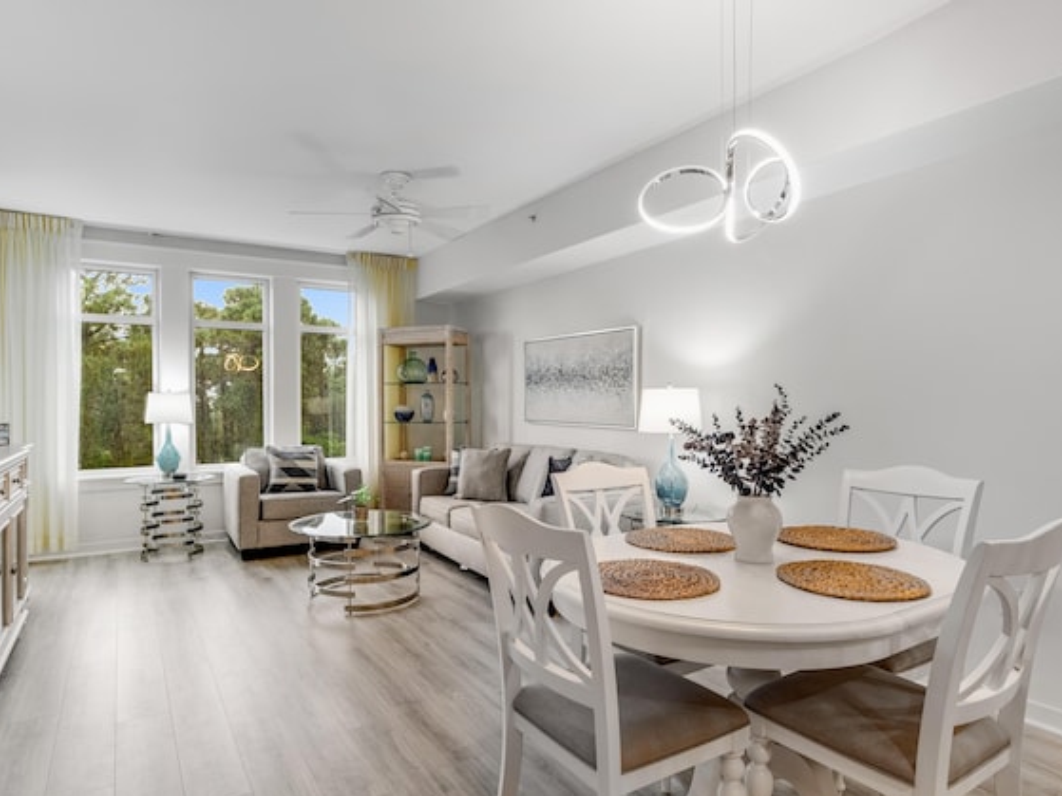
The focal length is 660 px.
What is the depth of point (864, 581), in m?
1.685
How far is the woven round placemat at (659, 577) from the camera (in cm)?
169.8
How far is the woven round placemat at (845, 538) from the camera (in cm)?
215.0
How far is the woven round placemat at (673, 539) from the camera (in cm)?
215.5
